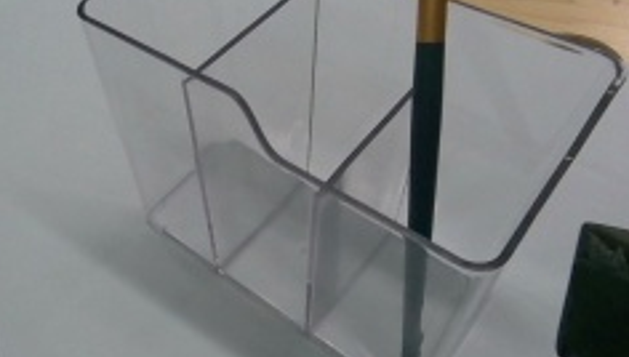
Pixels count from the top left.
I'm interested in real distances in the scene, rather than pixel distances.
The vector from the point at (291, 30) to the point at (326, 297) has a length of eight centimetres.
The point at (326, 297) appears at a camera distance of seventeen centimetres.
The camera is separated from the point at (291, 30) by eighteen centimetres.
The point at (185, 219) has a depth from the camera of twenty centimetres.
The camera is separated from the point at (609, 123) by twenty-eight centimetres.
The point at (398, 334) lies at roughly sixteen centimetres from the camera.
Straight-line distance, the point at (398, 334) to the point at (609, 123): seventeen centimetres.
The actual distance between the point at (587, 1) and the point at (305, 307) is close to twenty-eight centimetres.
